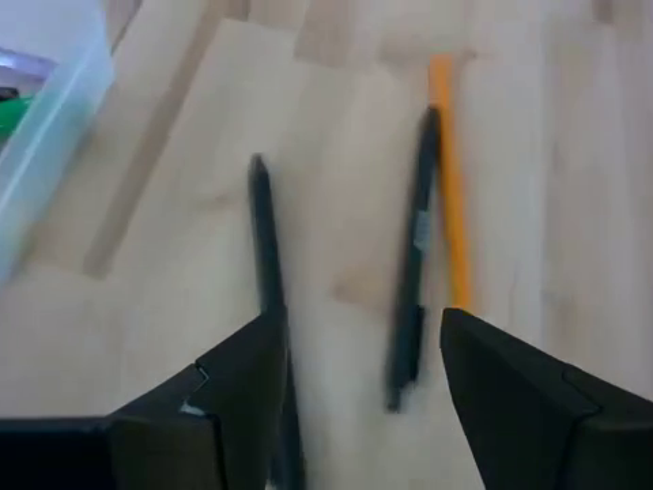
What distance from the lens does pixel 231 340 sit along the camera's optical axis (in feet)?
0.278

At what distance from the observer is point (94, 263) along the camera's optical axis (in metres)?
0.180

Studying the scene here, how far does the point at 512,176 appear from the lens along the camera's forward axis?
0.219 meters

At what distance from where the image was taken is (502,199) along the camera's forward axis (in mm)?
213

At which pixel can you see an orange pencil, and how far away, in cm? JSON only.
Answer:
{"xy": [449, 191], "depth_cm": 20.8}

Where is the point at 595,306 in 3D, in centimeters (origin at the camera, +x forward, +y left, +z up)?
(19.4, -11.9, -2.7)

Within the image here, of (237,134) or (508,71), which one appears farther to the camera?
(508,71)

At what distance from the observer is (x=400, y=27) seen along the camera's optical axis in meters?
0.255

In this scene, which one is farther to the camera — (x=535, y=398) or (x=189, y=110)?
(x=189, y=110)

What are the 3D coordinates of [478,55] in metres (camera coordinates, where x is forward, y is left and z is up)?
(0.252, -0.087, 0.109)

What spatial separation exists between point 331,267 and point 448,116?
10.5 centimetres

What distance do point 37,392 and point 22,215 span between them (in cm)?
6.6

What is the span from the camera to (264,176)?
0.200 meters

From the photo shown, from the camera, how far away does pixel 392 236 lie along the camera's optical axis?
0.651ft

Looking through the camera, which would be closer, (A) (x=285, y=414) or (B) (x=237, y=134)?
(A) (x=285, y=414)

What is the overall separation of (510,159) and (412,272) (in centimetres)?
8.6

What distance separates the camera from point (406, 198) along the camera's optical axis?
0.207m

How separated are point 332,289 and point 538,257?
0.096 meters

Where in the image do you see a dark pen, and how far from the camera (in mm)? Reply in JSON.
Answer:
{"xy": [267, 259], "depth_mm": 182}
